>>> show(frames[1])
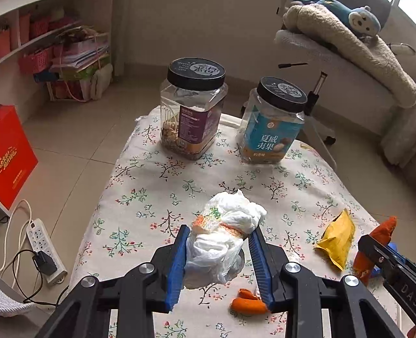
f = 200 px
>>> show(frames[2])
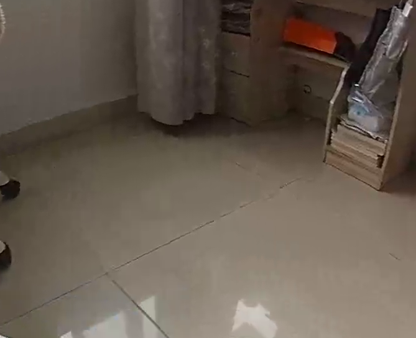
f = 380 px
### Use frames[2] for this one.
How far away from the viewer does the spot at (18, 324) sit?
623 millimeters or so.

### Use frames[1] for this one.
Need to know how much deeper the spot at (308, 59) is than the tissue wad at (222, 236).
By about 373 millimeters.

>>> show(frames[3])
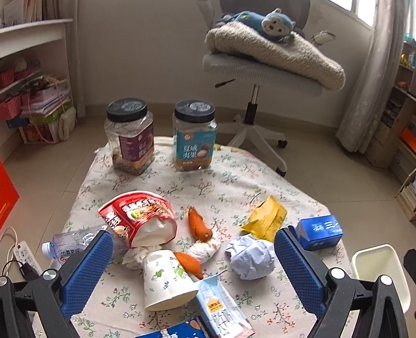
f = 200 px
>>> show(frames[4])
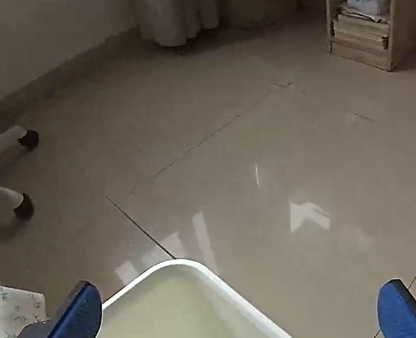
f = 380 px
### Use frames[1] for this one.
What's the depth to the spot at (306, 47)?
Its depth is about 447 millimeters.

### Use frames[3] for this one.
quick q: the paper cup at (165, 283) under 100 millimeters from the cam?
No

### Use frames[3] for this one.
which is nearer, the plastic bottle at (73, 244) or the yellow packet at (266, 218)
I'd say the plastic bottle.

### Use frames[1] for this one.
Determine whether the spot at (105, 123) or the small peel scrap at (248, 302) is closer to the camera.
That's the small peel scrap at (248, 302).

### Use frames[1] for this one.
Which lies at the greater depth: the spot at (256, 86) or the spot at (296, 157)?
The spot at (256, 86) is farther.

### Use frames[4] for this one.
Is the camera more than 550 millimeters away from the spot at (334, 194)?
Yes

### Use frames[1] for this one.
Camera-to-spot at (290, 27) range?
490 millimeters, roughly.

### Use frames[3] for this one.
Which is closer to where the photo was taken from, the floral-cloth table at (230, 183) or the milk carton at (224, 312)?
The closer one is the milk carton.

